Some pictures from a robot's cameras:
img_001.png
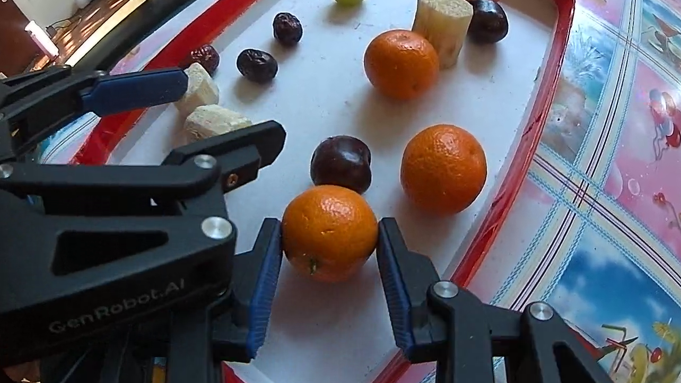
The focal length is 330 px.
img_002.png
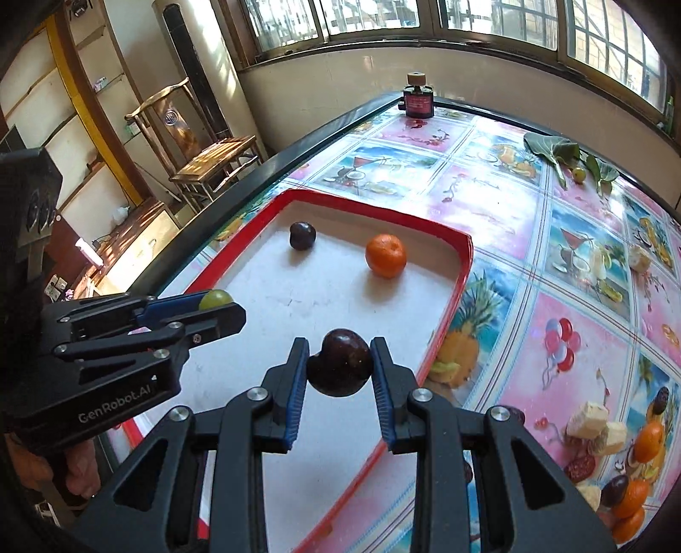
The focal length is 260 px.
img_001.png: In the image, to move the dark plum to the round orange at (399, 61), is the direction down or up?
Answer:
up
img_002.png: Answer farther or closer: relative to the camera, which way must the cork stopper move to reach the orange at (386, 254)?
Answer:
closer
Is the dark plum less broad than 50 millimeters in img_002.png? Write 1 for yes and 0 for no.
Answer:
1
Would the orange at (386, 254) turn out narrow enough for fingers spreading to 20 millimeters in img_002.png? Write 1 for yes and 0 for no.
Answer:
0
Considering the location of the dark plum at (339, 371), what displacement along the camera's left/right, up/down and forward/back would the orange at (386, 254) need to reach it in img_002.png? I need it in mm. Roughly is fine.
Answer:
left by 36 millimeters, down by 55 millimeters and back by 92 millimeters
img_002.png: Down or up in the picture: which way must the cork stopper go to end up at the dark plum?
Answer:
down
